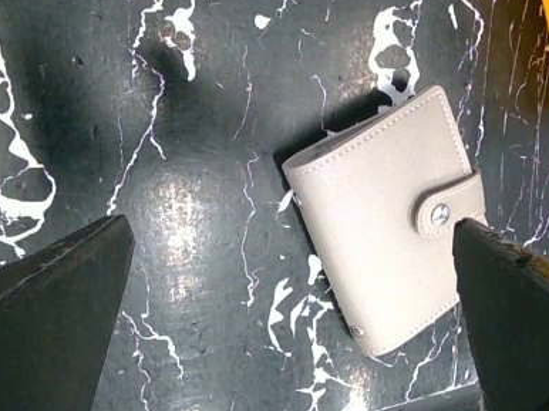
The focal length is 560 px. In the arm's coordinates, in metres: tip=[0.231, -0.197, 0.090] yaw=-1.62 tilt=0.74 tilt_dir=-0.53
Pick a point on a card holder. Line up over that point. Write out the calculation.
Card holder: at (383, 188)
Where the gripper would land: (211, 164)
Offset right in the picture ≈ 0.069 m
Offset up in the picture ≈ -0.012 m
Picture right, in the arm's axes = (cos(yaw), sin(yaw)) = (cos(-1.62), sin(-1.62)) = (-0.049, -0.999)
Picture up, in the arm's axes = (-sin(yaw), cos(yaw)) = (0.999, -0.049)
Move = offset right * picture right + offset up * picture up = 0.069 * (-0.049, -0.999) + (-0.012) * (0.999, -0.049) = (-0.015, -0.068) m
Target = tip + move = (0.231, -0.197) + (-0.015, -0.068) = (0.216, -0.265) m
Length of the move = sqrt((-0.015)^2 + (-0.068)^2) = 0.070 m
Lined up before the move (within 0.02 m)? 0.070 >= 0.02, so no
